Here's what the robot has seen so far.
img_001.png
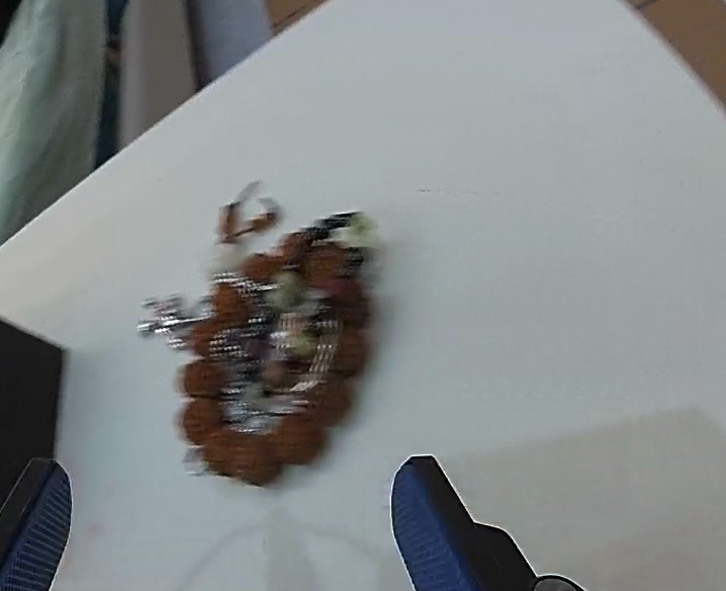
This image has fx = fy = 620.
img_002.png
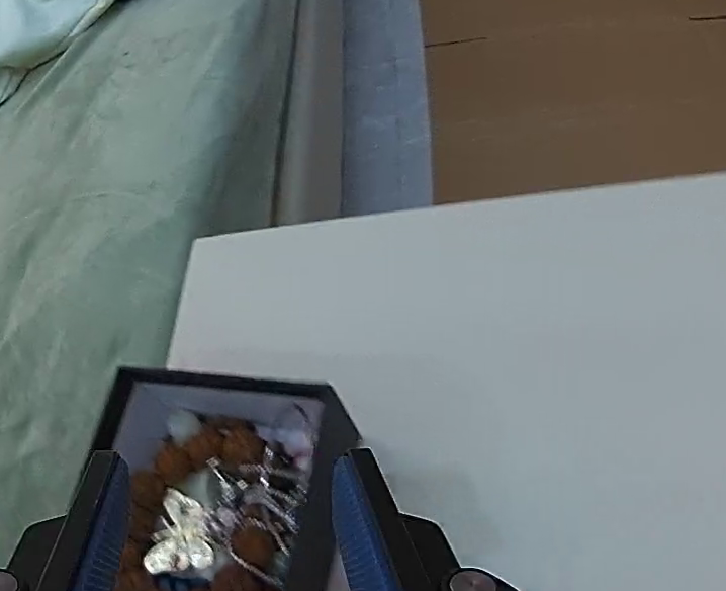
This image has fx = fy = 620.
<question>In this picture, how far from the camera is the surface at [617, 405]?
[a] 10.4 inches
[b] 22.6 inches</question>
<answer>[a]</answer>
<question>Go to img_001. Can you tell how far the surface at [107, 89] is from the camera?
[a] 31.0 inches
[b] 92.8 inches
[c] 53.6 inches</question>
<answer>[a]</answer>
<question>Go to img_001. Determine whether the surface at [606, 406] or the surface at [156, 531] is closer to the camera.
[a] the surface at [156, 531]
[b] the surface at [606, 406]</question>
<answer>[b]</answer>
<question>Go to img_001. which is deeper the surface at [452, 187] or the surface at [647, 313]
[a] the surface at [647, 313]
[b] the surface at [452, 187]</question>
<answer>[b]</answer>
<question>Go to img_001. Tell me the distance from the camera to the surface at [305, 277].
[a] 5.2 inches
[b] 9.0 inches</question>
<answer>[b]</answer>
